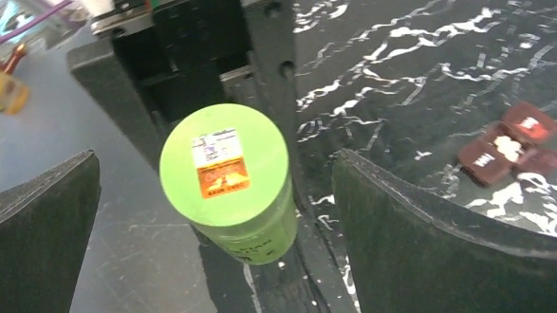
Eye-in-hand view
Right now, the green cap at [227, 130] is 1.6 centimetres from the gripper tips.
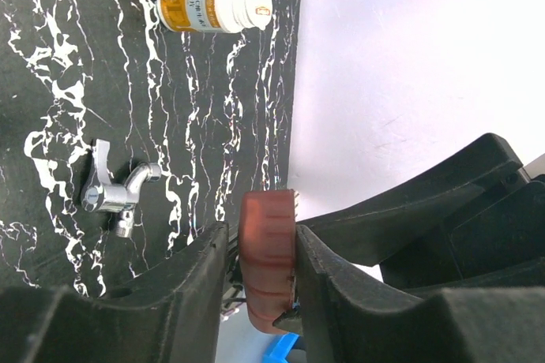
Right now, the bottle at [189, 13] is 26.9 centimetres from the gripper tips.
